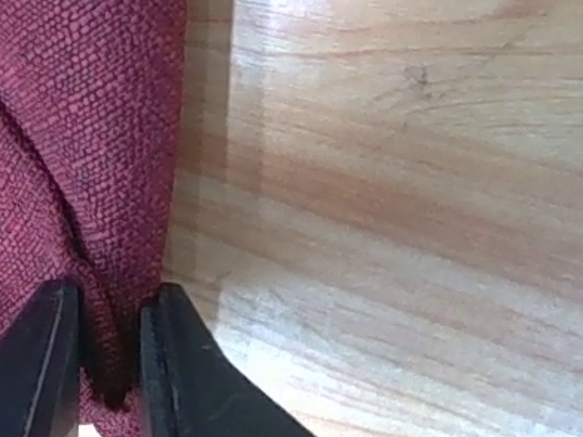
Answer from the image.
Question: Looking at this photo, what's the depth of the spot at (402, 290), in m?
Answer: 0.141 m.

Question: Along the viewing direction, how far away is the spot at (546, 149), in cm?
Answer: 12.2 cm.

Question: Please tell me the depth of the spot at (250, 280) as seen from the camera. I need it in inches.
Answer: 5.9 in.

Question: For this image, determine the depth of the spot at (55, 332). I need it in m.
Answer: 0.117 m.

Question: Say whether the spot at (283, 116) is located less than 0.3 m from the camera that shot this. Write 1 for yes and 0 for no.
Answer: 1

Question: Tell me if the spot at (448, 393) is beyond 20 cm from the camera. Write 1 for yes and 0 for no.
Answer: 0

